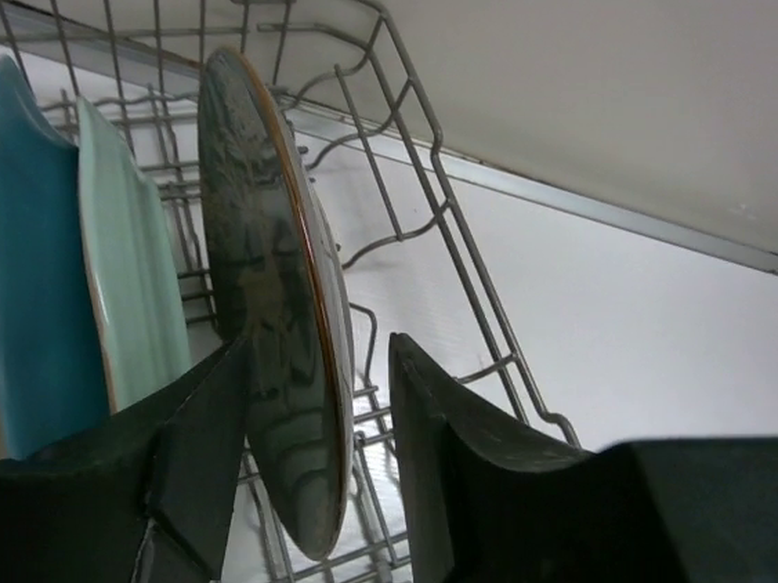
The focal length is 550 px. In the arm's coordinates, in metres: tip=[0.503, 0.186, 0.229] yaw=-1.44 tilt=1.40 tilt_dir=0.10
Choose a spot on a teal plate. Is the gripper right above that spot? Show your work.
Teal plate: at (26, 286)
Spot straight below the gripper: (319, 348)
Gap right in the picture ≈ -0.078 m
Gap up in the picture ≈ 0.011 m
Picture right, in the arm's axes = (cos(yaw), sin(yaw)) = (cos(-1.44), sin(-1.44)) = (0.130, -0.991)
Picture up, in the arm's axes = (-sin(yaw), cos(yaw)) = (0.991, 0.130)
Move = gap right × picture right + gap up × picture up = -0.078 × (0.130, -0.991) + 0.011 × (0.991, 0.130) = (0.001, 0.079) m
Goal = tip + move = (0.503, 0.186) + (0.001, 0.079) = (0.504, 0.265) m
Length of the move = √(0.001² + 0.079²) = 0.079 m
Lined up (within 0.02 m)? 0.079 ≥ 0.02, so no
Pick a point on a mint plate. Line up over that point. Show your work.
Mint plate: at (136, 274)
Spot straight below the gripper: (319, 348)
Gap right in the picture ≈ -0.052 m
Gap up in the picture ≈ 0.019 m
Picture right, in the arm's axes = (cos(yaw), sin(yaw)) = (cos(-1.44), sin(-1.44)) = (0.130, -0.991)
Picture up, in the arm's axes = (-sin(yaw), cos(yaw)) = (0.991, 0.130)
Move = gap right × picture right + gap up × picture up = -0.052 × (0.130, -0.991) + 0.019 × (0.991, 0.130) = (0.012, 0.054) m
Goal = tip + move = (0.503, 0.186) + (0.012, 0.054) = (0.515, 0.240) m
Length of the move = √(0.012² + 0.054²) = 0.055 m
Lined up before moving (within 0.02 m)? 0.055 ≥ 0.02, so no
